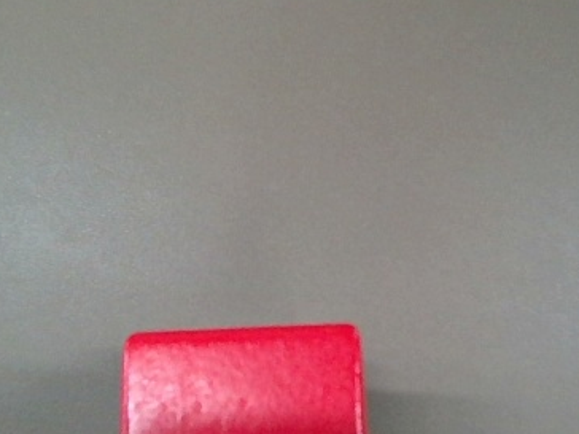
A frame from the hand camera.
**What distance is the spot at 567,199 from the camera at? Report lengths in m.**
0.247 m

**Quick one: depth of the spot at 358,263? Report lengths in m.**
0.238 m

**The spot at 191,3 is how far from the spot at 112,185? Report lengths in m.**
0.081 m

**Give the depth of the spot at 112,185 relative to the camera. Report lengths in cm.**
24.2 cm

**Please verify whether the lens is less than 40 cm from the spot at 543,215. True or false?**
true

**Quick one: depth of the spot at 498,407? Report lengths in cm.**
22.9 cm

